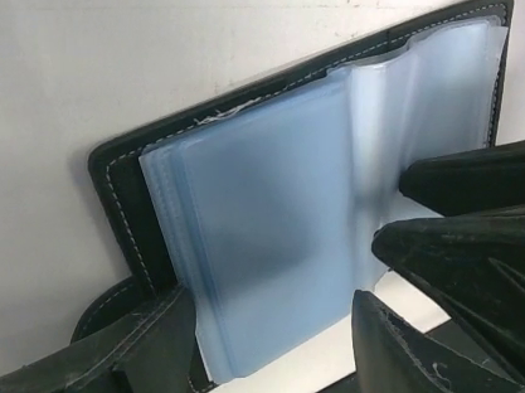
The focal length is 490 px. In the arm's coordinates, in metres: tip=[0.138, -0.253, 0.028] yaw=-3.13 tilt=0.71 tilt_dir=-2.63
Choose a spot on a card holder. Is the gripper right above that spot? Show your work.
Card holder: pixel (116, 170)
Where the gripper would land: (253, 281)
Error right in the picture ≈ -0.033 m
Error up in the picture ≈ 0.045 m
Picture right, in the arm's axes = (cos(yaw), sin(yaw)) = (cos(-3.13), sin(-3.13)) = (-1.000, -0.012)
Picture up, in the arm's axes = (-sin(yaw), cos(yaw)) = (0.012, -1.000)
Move = error right × picture right + error up × picture up = -0.033 × (-1.000, -0.012) + 0.045 × (0.012, -1.000) = (0.034, -0.045) m
Target = tip + move = (0.138, -0.253) + (0.034, -0.045) = (0.172, -0.298) m
Distance to move = √(0.034² + (-0.045)²) = 0.056 m
Lined up (within 0.02 m)? 0.056 ≥ 0.02, so no
